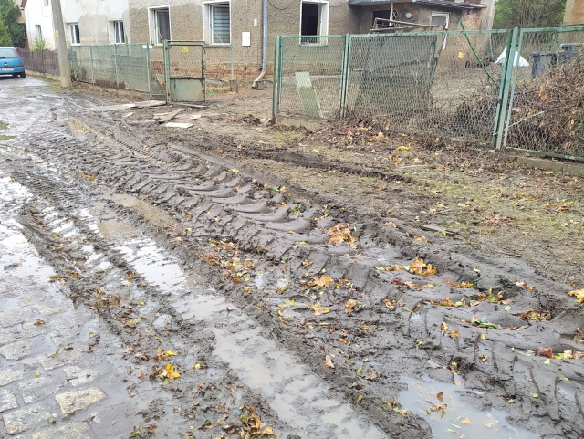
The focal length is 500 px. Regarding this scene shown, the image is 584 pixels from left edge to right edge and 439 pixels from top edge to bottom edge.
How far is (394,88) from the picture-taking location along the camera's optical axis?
31.8 feet

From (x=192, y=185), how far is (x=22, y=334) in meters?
3.80

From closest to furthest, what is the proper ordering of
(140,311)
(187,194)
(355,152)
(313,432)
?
(313,432) < (140,311) < (187,194) < (355,152)

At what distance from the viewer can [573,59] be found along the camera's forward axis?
766 cm

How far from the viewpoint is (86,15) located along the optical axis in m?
27.9

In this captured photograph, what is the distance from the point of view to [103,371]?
3.35m

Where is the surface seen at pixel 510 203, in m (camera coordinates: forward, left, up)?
(6.31, -2.76, 0.20)

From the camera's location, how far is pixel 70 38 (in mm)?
30469

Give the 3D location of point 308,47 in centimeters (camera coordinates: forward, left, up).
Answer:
(1084, -37, 374)

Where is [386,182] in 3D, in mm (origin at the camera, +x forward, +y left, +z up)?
(7227, -1365, 528)

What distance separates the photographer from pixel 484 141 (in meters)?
8.41

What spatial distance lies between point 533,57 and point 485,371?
632 cm

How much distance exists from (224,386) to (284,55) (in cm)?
939

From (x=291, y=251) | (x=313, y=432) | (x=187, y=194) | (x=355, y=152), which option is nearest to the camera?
(x=313, y=432)

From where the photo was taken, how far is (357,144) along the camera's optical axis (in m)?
9.50

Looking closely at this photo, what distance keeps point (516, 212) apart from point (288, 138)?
17.9ft

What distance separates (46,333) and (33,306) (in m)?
0.52

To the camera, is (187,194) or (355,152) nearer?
(187,194)

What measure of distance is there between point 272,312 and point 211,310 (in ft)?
1.71

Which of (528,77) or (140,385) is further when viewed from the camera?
(528,77)

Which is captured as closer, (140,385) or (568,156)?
(140,385)

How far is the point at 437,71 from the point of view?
9000 millimetres

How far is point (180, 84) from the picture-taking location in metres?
15.8
